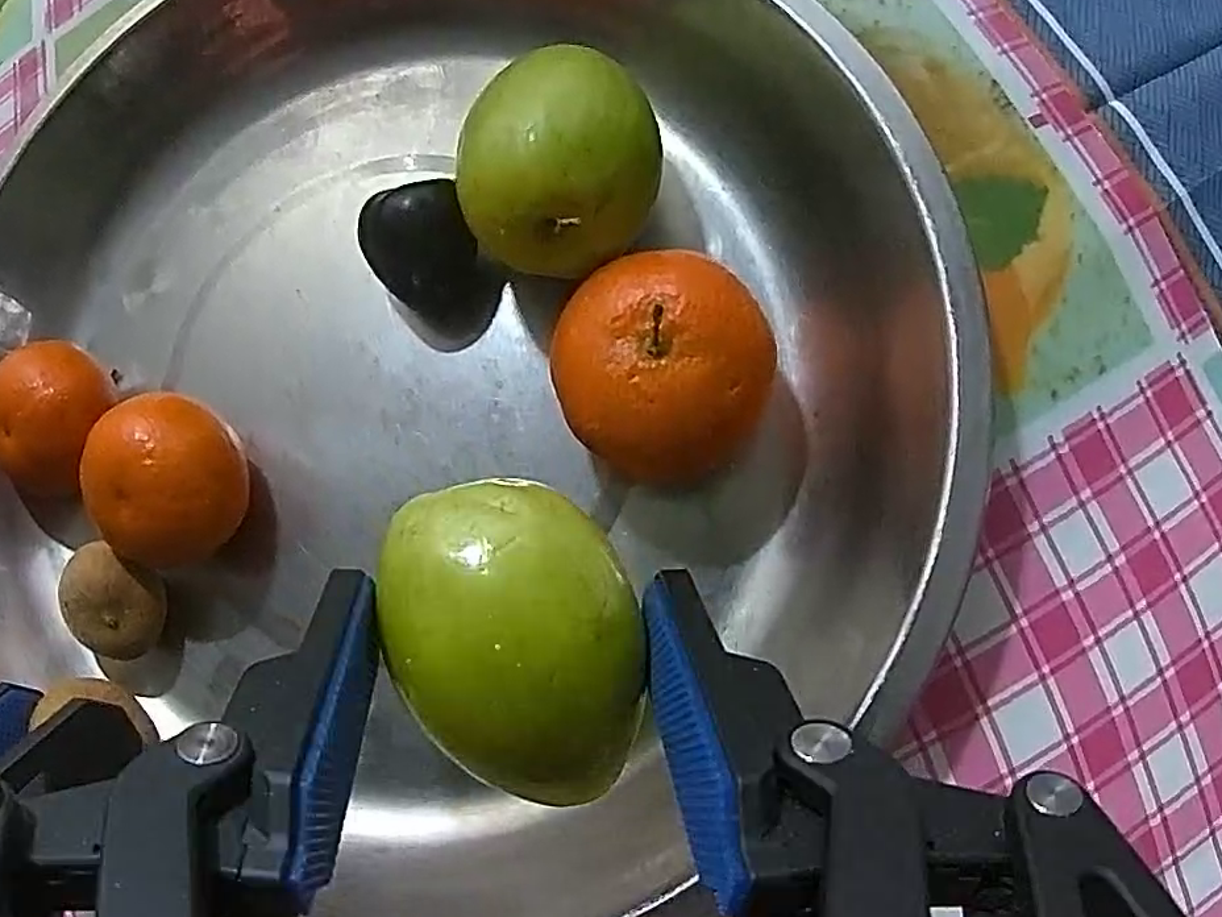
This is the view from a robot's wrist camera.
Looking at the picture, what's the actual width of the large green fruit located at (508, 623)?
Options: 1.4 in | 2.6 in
1.4 in
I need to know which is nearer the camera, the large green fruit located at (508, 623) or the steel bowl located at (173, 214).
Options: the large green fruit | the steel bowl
the large green fruit
